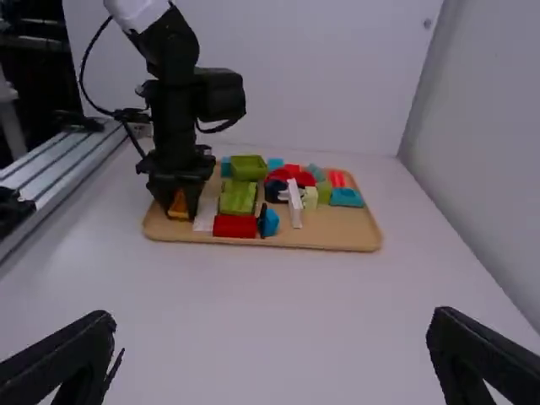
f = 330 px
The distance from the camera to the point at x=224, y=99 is 441 mm.
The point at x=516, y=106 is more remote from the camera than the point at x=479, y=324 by 419 mm.
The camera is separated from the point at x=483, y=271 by 500 mm.
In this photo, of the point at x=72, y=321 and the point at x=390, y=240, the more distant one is the point at x=390, y=240.
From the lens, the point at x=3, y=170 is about 540 mm away.
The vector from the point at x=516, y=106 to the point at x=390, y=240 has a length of 276 mm.
